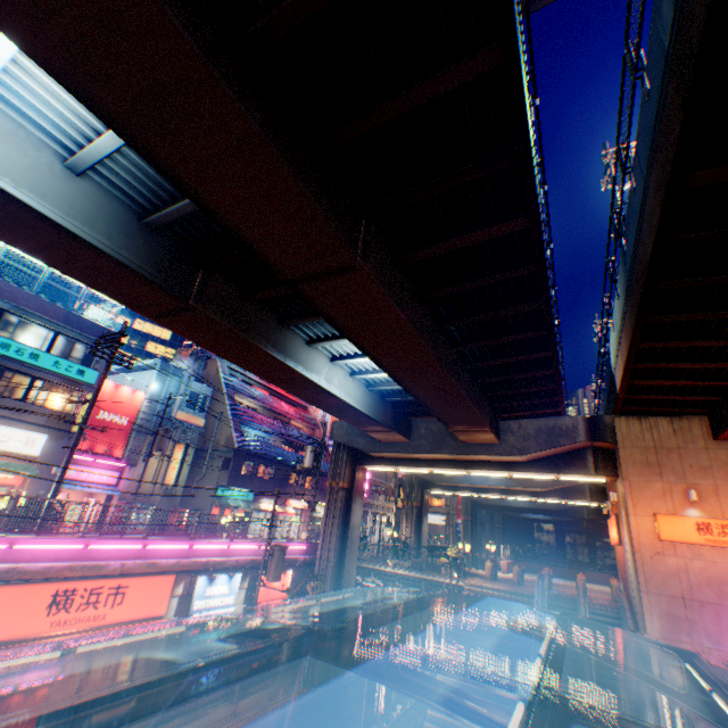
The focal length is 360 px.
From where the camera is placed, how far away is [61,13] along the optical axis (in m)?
4.22

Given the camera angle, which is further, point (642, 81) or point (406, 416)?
point (406, 416)

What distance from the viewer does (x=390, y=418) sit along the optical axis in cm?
2116

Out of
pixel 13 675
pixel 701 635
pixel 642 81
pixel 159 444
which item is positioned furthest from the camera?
pixel 159 444

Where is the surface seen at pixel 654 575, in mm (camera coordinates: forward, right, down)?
(15266, 12189, 8849)

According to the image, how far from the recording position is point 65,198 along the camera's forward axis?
25.6 ft

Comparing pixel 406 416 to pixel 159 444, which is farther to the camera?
pixel 159 444

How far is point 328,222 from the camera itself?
267 inches

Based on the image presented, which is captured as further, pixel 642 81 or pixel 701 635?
pixel 701 635

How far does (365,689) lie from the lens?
1205 cm

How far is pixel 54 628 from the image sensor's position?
12.4 metres

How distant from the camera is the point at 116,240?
866 cm

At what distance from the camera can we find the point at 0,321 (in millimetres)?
20250

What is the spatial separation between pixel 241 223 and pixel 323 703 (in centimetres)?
2522

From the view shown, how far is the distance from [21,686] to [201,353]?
105ft

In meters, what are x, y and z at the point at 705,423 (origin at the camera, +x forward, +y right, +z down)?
(16.42, 15.42, 2.69)

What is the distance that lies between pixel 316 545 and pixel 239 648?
781cm

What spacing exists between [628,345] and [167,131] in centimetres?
1411

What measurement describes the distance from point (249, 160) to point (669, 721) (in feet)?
69.5

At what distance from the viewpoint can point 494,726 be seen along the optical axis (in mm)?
4879

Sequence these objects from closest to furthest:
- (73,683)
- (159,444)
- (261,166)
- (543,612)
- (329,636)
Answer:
1. (261,166)
2. (329,636)
3. (543,612)
4. (73,683)
5. (159,444)

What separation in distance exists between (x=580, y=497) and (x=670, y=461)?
16207 mm

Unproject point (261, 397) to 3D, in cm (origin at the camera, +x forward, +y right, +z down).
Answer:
(4153, -1175, 383)
